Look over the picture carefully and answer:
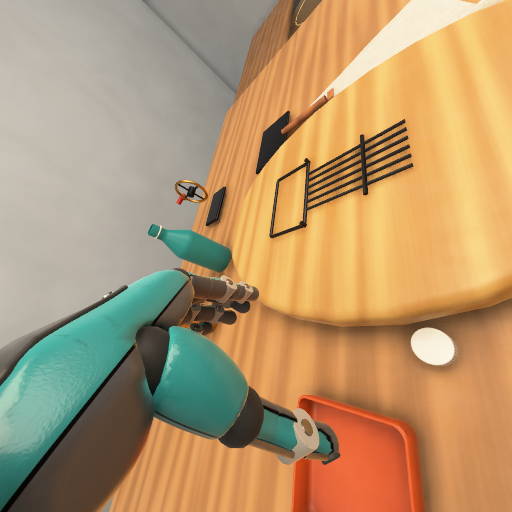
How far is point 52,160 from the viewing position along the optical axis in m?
1.007

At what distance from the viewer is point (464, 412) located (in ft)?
0.586

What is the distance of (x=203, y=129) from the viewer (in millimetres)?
1649

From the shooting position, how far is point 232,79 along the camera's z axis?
188.2 centimetres

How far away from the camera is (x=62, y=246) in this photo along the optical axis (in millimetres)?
971

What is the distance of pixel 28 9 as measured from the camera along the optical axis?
1.061m

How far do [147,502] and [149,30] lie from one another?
2353 millimetres

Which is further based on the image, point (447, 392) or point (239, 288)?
point (447, 392)

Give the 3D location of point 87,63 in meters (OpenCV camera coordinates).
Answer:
(-0.915, -1.045, 1.192)

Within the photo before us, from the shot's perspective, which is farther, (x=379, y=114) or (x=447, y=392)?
(x=379, y=114)

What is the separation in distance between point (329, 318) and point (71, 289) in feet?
3.753

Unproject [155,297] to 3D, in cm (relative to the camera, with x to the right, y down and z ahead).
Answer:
(-2.9, 1.2, 6.4)

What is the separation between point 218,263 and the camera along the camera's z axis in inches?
20.67

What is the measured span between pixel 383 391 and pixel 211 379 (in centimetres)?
24.5

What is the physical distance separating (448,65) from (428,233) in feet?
0.688

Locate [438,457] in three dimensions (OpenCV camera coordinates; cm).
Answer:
(15.0, 16.5, 18.0)

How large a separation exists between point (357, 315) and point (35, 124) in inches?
58.77

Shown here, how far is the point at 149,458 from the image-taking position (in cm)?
49.1

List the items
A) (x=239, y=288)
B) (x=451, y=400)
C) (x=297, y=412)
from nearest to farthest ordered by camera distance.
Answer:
(x=297, y=412) < (x=239, y=288) < (x=451, y=400)

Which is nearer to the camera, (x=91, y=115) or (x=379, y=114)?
(x=379, y=114)

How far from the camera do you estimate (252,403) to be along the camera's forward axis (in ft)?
0.197

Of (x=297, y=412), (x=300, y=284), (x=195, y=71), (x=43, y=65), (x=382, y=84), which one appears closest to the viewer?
(x=297, y=412)

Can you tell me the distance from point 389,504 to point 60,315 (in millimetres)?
1189
